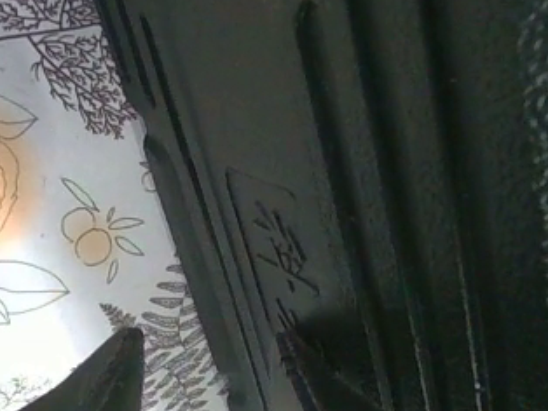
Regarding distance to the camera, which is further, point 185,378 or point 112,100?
point 185,378

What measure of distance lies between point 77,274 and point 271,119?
0.286ft

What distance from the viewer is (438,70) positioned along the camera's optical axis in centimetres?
7.5

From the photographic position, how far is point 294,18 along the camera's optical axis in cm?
9.7

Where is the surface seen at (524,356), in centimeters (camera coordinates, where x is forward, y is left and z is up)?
(7.7, -2.8, -1.7)

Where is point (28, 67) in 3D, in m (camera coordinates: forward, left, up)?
(0.161, 0.059, 0.033)

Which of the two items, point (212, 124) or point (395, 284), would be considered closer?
point (395, 284)

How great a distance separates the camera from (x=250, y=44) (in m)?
0.112

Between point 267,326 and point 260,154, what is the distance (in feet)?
0.162

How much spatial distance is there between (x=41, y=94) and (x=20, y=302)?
52 millimetres

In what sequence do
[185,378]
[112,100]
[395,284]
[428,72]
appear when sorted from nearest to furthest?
[428,72]
[395,284]
[112,100]
[185,378]

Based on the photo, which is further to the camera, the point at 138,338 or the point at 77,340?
the point at 77,340

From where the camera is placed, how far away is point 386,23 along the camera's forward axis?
80mm

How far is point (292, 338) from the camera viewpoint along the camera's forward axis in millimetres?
133

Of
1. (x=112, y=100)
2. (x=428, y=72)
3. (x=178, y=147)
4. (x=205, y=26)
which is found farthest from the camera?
(x=112, y=100)

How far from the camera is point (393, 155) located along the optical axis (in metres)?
0.089

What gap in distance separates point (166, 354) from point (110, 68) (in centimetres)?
8.5

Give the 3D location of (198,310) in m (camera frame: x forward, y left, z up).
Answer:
(0.203, 0.023, -0.032)

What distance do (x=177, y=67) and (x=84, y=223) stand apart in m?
0.057

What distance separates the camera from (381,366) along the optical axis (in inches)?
4.52

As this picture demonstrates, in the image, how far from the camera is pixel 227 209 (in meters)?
0.149

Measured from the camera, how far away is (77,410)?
93 millimetres

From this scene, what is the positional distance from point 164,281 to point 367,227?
0.351 feet
